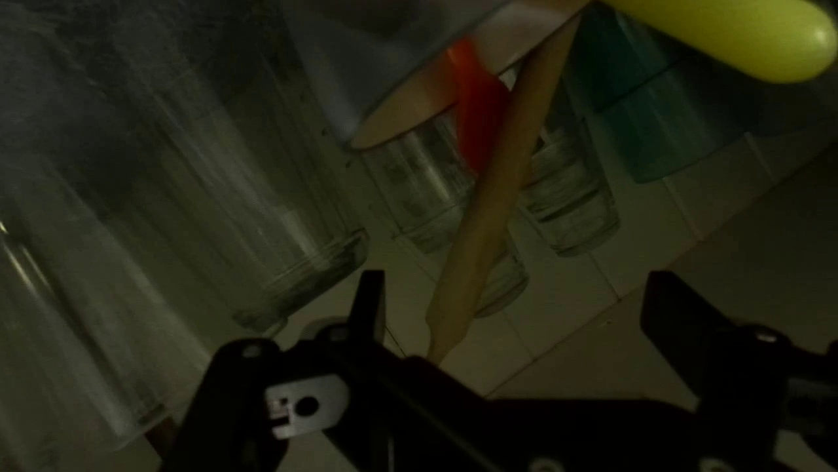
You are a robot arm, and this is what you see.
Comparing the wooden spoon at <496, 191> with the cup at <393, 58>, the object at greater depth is the wooden spoon.
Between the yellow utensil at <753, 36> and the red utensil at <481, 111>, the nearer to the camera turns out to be the yellow utensil.
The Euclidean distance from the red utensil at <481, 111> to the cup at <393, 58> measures 9 cm.
